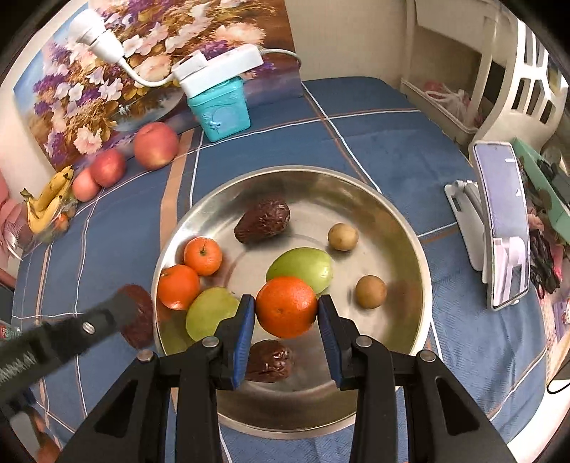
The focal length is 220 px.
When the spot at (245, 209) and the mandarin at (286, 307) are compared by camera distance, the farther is the spot at (245, 209).
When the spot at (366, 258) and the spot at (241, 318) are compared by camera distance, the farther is the spot at (366, 258).
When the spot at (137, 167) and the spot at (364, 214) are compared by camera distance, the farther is the spot at (137, 167).
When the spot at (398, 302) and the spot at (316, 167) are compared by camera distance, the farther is the spot at (316, 167).
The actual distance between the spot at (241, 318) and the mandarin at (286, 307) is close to 1.0 in.
